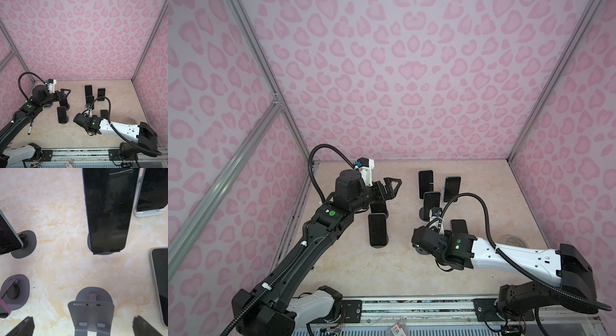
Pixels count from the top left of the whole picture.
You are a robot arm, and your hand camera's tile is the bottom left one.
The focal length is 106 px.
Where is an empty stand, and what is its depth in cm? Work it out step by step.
Location: (91, 314)
Edge pixels: (69, 312), (113, 317)
Size in pixels = √((113 − 69)² + (317 − 312)²) = 44 px
Physical size ≈ 6.1 cm
Depth = focal length × physical size ÷ size in pixels = 106 × 6.1 ÷ 44 = 14.7 cm
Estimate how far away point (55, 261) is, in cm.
27.5
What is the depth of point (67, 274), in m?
0.26
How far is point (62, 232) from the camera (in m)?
0.30
